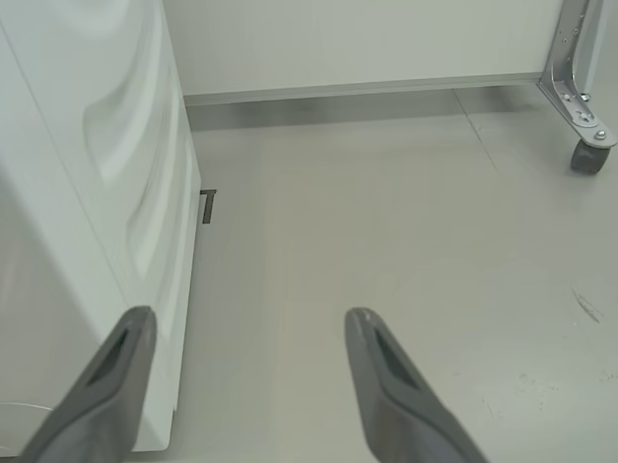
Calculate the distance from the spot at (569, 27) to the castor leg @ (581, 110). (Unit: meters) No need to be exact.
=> I get 0.12 m.
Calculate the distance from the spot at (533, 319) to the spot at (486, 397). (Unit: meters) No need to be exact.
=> I get 0.12 m.
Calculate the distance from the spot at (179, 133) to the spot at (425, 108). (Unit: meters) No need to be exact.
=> I get 0.48 m.
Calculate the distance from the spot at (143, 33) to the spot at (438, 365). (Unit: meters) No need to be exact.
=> I get 0.43 m.
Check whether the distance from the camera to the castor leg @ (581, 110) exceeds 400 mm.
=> yes
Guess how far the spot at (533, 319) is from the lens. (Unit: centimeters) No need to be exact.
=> Roughly 55 cm from the viewpoint.
